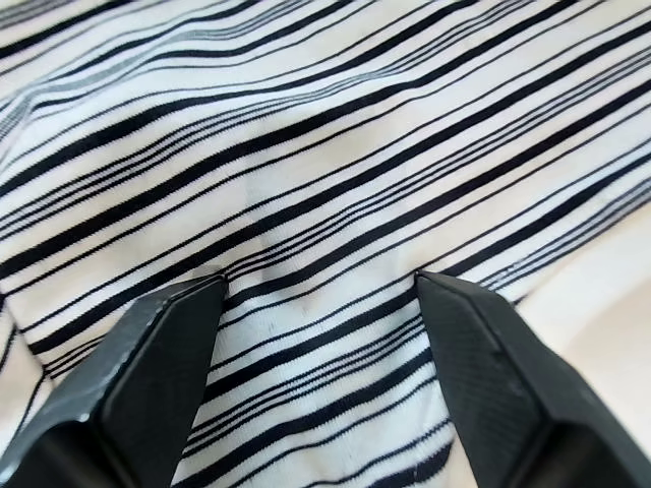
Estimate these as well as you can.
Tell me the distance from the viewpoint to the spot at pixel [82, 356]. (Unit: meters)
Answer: 0.089 m
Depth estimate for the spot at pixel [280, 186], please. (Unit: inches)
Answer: 4.0 in
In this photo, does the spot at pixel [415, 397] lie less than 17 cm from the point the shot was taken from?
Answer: yes
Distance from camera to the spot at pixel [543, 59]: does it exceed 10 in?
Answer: no
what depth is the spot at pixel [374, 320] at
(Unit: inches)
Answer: 3.8 in
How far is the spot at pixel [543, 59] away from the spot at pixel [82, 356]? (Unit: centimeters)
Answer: 18.3 cm
